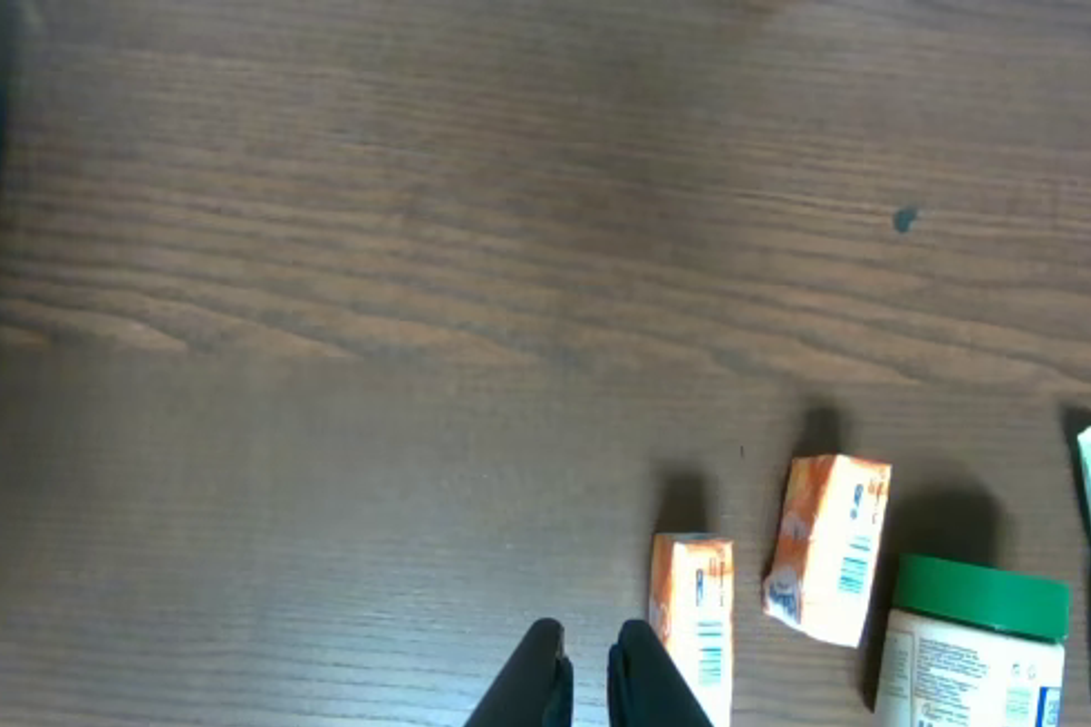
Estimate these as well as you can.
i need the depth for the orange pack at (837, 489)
~29 centimetres

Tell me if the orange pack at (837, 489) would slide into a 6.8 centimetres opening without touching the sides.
Yep

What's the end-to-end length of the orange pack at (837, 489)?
~7 centimetres

